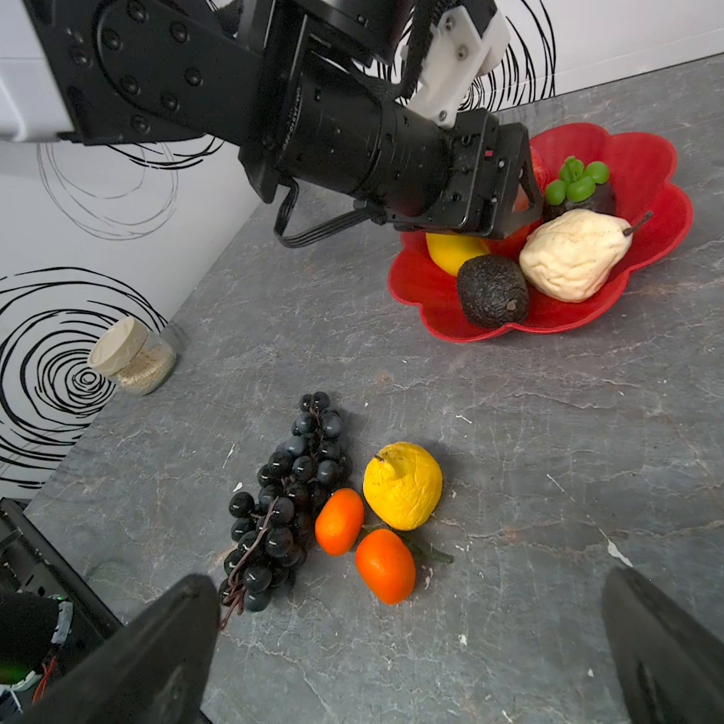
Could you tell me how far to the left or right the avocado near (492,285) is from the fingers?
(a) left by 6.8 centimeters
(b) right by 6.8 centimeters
(b) right by 6.8 centimeters
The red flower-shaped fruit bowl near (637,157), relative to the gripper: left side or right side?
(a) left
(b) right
(b) right
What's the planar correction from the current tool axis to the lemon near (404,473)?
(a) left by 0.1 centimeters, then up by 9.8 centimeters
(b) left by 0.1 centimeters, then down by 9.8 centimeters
(b) left by 0.1 centimeters, then down by 9.8 centimeters
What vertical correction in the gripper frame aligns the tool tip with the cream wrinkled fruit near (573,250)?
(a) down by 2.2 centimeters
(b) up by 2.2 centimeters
(b) up by 2.2 centimeters
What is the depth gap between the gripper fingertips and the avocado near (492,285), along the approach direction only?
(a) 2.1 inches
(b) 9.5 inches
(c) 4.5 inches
(b) 9.5 inches
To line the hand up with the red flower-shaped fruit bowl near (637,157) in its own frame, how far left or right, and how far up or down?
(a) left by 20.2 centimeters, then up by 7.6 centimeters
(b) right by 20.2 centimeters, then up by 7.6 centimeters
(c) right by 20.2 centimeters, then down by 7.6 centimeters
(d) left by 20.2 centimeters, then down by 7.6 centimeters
(b) right by 20.2 centimeters, then up by 7.6 centimeters
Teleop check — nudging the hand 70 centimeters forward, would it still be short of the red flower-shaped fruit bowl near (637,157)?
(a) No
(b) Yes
(a) No
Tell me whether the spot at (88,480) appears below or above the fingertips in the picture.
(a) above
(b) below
(a) above
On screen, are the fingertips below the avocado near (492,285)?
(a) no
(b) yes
(b) yes
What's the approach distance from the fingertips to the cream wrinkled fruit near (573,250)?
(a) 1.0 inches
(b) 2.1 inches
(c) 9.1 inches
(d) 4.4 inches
(c) 9.1 inches
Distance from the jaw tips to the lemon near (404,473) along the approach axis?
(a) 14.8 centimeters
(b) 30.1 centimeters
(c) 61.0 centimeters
(a) 14.8 centimeters
